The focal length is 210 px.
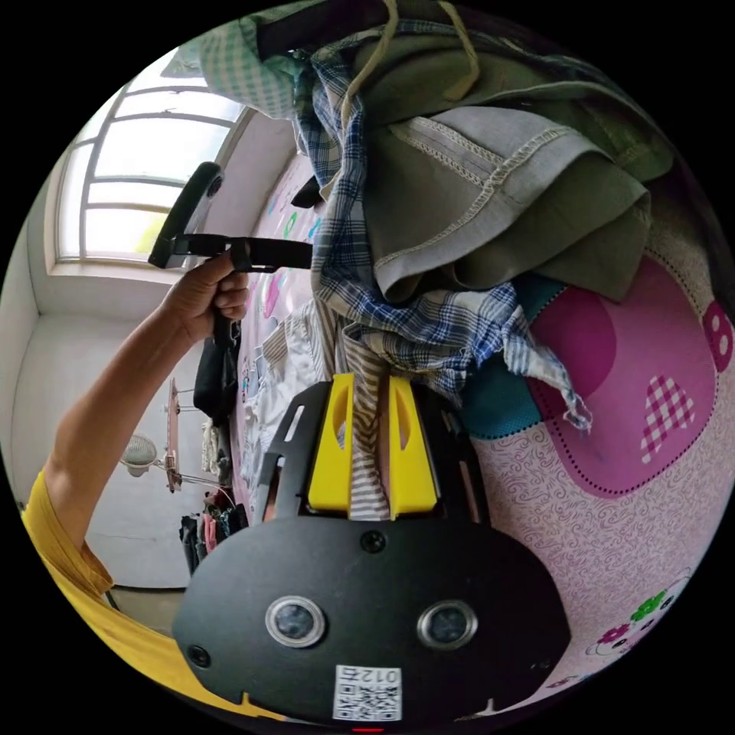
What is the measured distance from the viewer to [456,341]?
110 millimetres

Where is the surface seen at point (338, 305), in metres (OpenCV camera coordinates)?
(-0.020, -0.046, 0.140)

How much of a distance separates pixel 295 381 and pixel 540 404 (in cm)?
29.9

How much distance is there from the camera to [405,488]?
63 millimetres

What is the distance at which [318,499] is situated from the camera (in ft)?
0.192

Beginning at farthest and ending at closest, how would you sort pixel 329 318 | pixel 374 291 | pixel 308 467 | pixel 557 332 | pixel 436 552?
pixel 329 318
pixel 374 291
pixel 557 332
pixel 308 467
pixel 436 552

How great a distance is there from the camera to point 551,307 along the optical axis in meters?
0.092

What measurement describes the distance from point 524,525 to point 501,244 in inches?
6.45

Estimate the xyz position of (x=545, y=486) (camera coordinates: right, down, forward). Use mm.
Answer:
(103, 65, 89)

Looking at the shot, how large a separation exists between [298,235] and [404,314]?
0.463 meters

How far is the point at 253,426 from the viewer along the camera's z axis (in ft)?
1.673

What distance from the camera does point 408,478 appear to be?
6.5cm

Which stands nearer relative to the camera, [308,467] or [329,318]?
[308,467]

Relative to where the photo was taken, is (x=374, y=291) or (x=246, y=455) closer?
(x=374, y=291)

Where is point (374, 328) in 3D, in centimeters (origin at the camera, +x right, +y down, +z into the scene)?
(0.4, -3.3, 15.2)

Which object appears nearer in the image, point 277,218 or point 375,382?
point 375,382

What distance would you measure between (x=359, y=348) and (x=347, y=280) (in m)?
0.052

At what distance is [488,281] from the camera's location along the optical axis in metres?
0.096

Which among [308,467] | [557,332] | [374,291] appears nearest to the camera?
[308,467]

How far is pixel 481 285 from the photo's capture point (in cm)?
9.9

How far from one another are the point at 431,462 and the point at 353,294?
10.9cm

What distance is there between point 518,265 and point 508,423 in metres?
0.091

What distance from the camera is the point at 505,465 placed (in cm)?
11.0
